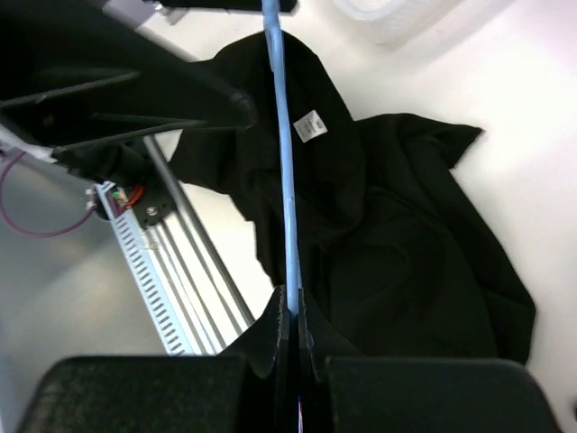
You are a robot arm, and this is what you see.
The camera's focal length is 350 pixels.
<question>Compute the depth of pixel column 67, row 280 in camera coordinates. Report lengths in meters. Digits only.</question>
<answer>0.423</answer>
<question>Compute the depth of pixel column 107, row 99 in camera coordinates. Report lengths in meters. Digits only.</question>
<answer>0.121</answer>
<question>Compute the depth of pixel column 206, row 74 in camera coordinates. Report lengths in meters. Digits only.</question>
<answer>0.109</answer>
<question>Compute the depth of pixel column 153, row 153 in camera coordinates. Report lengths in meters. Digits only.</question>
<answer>0.413</answer>
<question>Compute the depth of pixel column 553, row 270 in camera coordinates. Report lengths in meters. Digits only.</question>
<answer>0.277</answer>
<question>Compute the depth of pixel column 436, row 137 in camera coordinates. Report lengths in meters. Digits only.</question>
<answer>0.308</answer>
